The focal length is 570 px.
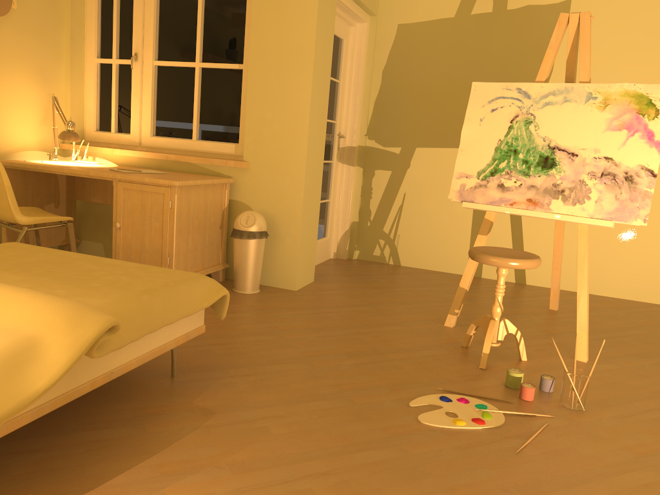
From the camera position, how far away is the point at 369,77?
4.92m

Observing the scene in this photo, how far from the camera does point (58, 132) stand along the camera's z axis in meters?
4.32

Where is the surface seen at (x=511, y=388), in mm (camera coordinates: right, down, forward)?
(811, 630, 2555)

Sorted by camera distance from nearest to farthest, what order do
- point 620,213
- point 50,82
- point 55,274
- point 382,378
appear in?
point 55,274, point 382,378, point 620,213, point 50,82

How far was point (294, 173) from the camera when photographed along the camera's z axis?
3.80 metres

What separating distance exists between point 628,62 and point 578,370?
115 inches

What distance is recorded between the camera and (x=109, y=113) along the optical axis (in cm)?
440

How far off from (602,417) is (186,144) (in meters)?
3.19

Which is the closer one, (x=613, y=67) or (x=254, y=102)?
(x=254, y=102)

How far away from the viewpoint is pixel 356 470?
1797mm

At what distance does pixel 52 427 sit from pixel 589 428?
1.96 metres

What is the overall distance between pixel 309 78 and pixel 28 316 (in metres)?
2.53

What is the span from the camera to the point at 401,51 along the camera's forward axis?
483 centimetres

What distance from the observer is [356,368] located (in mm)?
2632

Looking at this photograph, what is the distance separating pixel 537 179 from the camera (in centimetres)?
313

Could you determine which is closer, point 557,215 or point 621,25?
point 557,215

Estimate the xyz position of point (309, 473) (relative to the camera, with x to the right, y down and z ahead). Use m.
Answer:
(-0.06, 0.70, 1.76)

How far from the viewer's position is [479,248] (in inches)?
115

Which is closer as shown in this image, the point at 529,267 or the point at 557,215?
the point at 529,267

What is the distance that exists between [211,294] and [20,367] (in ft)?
3.00

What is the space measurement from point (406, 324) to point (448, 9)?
277cm

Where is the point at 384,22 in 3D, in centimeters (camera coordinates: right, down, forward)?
(46, -191, 484)

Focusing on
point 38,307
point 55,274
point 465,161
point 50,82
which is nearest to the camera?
point 38,307
